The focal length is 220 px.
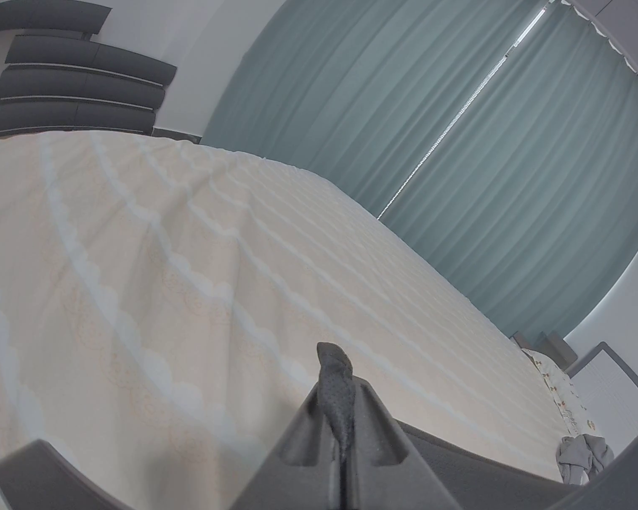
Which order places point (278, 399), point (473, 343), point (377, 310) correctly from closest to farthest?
1. point (278, 399)
2. point (377, 310)
3. point (473, 343)

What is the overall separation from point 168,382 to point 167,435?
0.098 feet

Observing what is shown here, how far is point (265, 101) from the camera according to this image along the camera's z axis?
1550 mm

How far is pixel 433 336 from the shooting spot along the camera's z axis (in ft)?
1.095

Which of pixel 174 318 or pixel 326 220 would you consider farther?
pixel 326 220

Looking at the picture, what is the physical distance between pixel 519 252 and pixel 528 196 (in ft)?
1.174

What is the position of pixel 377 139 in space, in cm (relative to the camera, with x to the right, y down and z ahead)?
(35.6, -73.3, 126.3)

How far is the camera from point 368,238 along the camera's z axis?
0.616 metres

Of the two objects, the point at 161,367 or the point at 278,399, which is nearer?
the point at 161,367

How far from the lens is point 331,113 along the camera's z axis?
4.463 feet

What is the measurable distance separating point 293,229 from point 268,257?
114 mm

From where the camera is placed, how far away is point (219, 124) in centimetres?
176.6

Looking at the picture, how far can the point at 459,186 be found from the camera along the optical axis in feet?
3.669

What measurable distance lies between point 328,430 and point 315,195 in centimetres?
63.8

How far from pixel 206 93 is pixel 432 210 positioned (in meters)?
2.206

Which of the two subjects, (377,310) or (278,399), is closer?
(278,399)

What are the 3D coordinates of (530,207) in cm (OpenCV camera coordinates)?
(126.9, -32.0, 95.7)

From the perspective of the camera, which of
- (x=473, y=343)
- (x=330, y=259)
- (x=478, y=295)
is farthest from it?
(x=478, y=295)

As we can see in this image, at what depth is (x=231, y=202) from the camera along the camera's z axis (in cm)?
30.5

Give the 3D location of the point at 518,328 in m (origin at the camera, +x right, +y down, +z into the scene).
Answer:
(1.418, 0.516, 1.126)

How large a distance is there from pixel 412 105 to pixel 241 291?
58.79 inches

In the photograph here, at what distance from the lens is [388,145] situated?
124.5cm

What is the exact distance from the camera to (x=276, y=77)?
148.7cm
